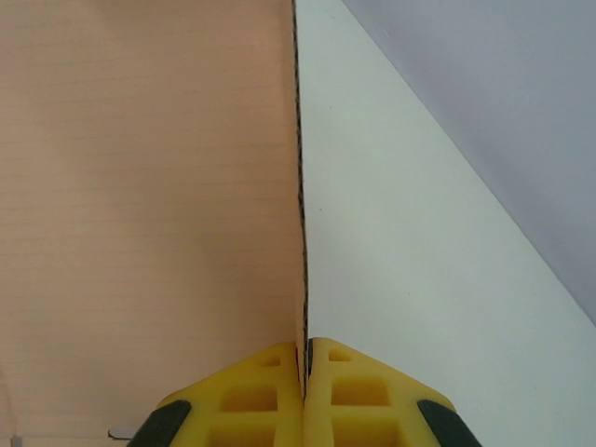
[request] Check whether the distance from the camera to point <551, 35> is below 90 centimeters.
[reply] Yes
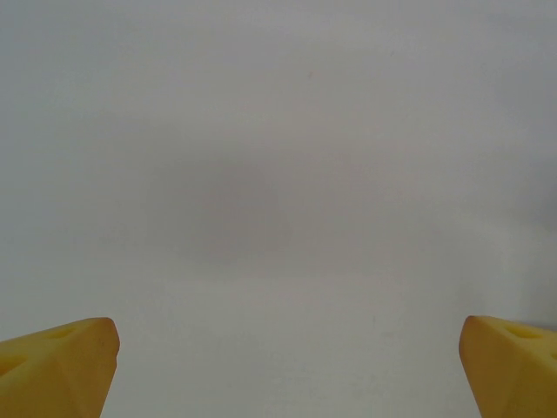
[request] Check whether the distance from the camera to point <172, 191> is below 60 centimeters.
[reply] Yes
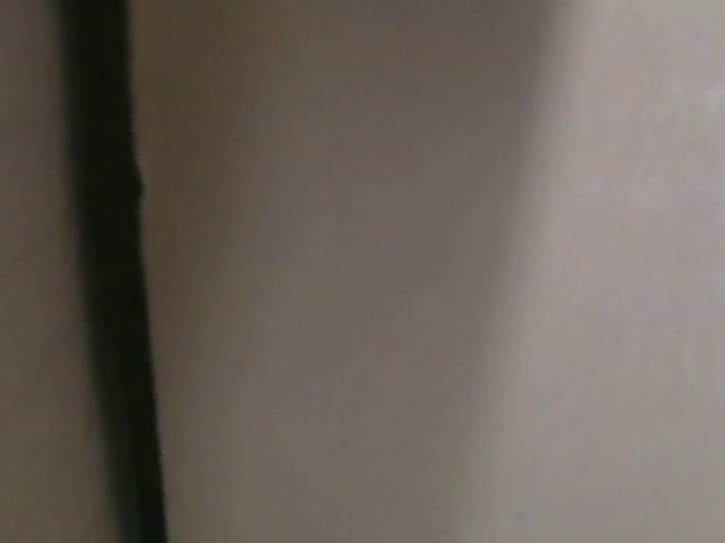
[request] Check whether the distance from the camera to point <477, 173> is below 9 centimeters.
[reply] Yes
